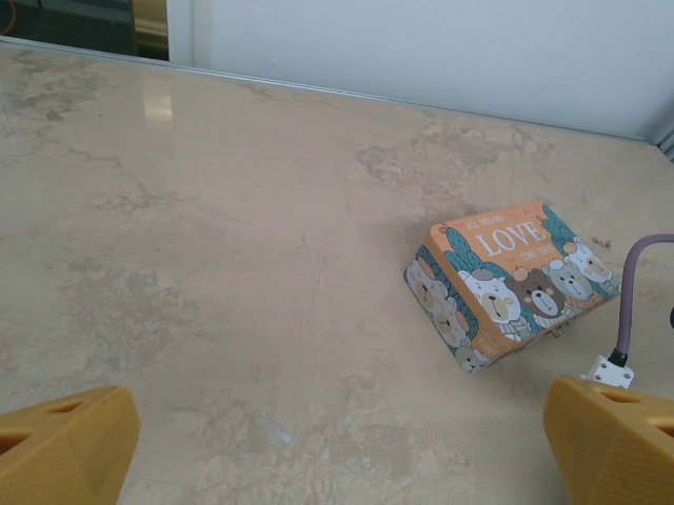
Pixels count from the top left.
Is the point at 234,95 set back farther from the camera than the point at 33,221? Yes or no?
yes
From this vantage point, how far off is the point at 349,300?
Somewhere near 40.5 cm.
Could you check if the point at 522,127 is closer to the camera than 200 cm? Yes or no?
yes
